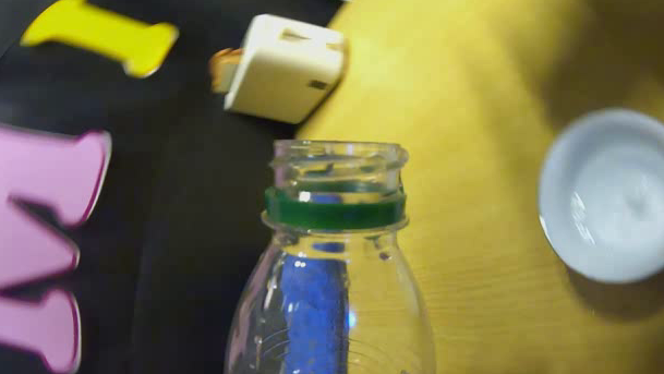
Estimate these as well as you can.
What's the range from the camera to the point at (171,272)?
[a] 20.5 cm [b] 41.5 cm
[b]
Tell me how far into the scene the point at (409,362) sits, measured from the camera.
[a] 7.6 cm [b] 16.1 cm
[a]
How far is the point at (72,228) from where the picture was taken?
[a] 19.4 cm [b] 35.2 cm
[b]
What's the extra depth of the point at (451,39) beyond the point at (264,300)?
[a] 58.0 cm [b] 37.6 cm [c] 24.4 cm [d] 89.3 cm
[c]
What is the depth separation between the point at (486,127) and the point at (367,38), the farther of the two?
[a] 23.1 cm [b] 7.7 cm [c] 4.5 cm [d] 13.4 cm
[a]
